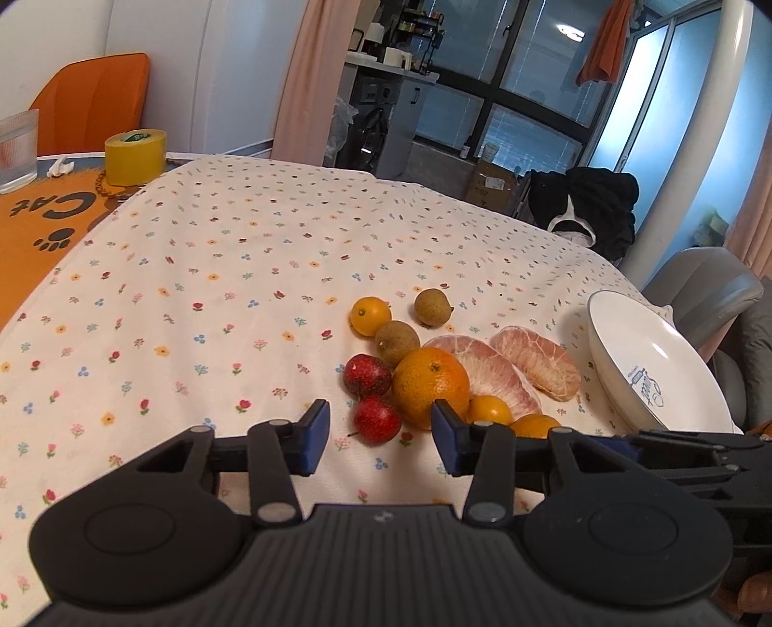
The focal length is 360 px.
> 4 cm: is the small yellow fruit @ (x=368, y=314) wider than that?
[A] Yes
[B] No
B
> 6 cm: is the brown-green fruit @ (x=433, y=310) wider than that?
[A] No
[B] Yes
A
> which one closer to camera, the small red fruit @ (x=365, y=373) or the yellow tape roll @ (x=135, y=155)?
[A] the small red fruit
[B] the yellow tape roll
A
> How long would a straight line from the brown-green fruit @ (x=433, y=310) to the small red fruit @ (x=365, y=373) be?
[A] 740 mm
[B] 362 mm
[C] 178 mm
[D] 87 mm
D
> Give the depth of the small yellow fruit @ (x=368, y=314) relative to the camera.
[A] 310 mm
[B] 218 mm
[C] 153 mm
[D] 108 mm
B
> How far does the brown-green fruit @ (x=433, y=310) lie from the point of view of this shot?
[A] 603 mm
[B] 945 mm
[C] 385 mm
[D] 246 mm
D
